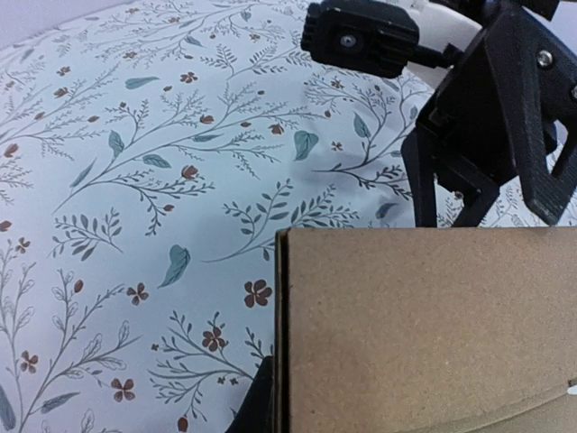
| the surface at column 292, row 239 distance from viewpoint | 7 cm |
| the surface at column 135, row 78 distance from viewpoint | 24 cm |
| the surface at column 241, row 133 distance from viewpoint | 23 cm |
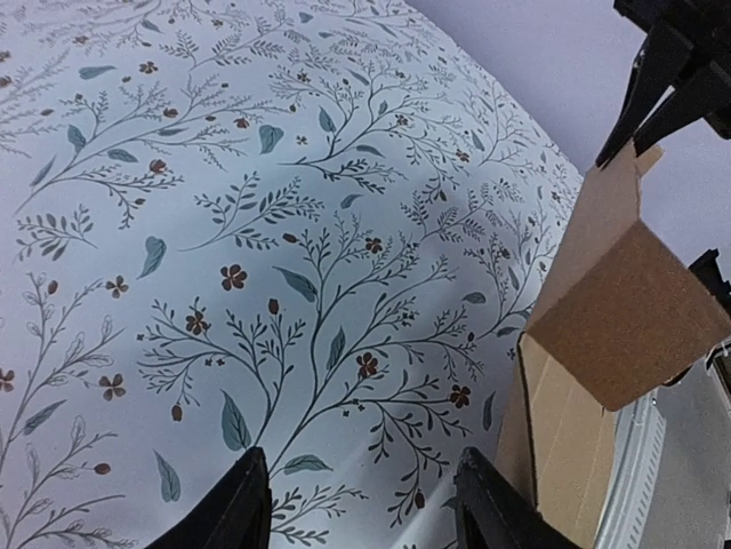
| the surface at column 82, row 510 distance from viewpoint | 13 cm |
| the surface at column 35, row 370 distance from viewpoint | 14 cm |
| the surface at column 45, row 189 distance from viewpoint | 18 cm |
